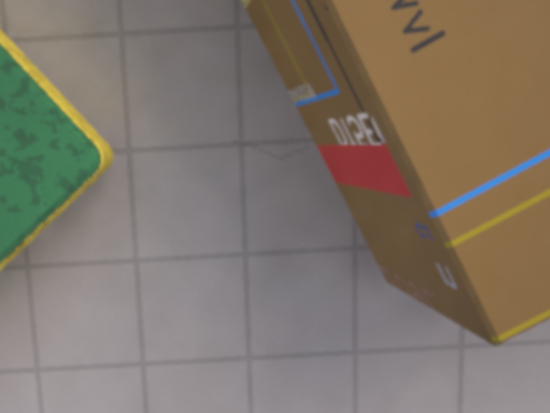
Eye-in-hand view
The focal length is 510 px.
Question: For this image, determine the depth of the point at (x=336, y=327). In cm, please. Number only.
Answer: 13.6

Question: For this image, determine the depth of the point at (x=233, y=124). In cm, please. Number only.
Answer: 12.5

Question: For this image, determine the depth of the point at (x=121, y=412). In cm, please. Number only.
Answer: 12.6

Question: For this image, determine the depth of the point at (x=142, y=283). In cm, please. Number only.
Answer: 12.4

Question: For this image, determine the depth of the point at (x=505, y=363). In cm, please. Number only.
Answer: 14.7

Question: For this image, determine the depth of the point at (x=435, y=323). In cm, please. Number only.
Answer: 14.2

